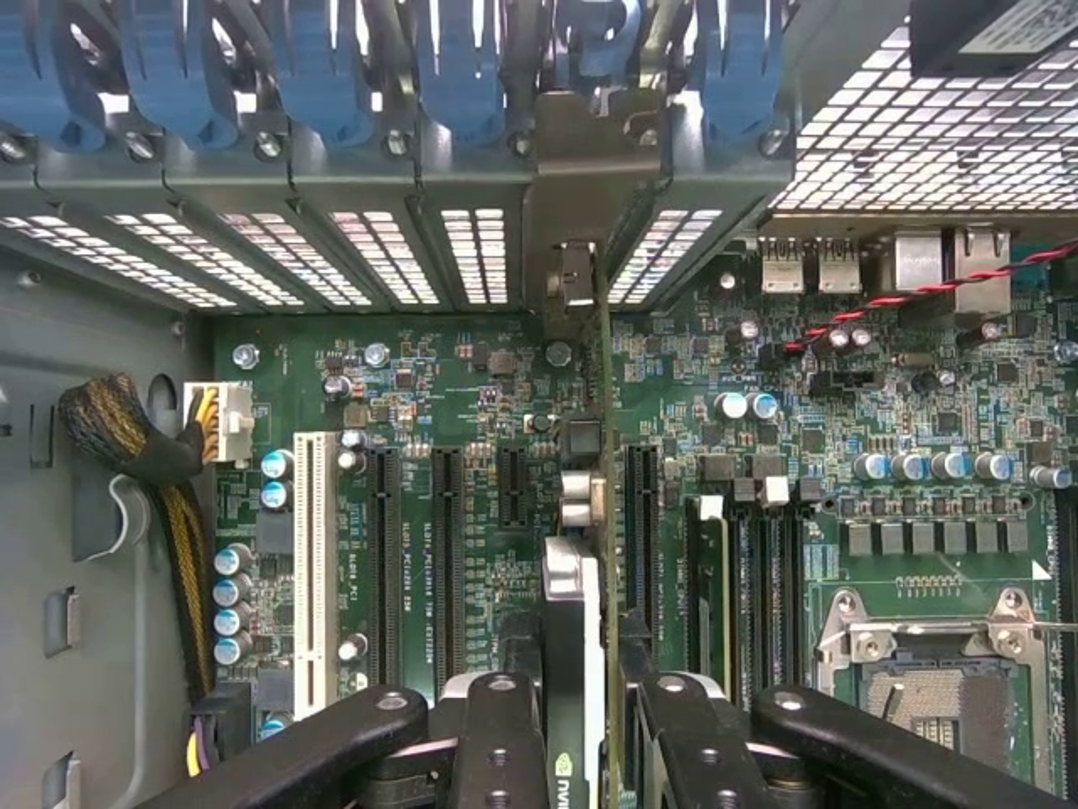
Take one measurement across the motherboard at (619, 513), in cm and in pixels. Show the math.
Real span ≈ 27.8 cm
Endpoints: (218, 498), (1059, 531)
Span in pixels = √((1059 − 218)² + (531 − 498)²) = 842 px
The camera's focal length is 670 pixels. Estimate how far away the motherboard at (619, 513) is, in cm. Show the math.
Distance from the camera = focal length × real span / span in pixels = 670 × 27.8 / 842 = 22.1 cm
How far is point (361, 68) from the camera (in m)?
0.099
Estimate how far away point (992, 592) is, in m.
0.218
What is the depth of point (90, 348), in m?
0.162
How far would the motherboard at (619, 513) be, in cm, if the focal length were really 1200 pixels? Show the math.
Distance from the camera = focal length × real span / span in pixels = 1200 × 27.8 / 842 = 39.6 cm
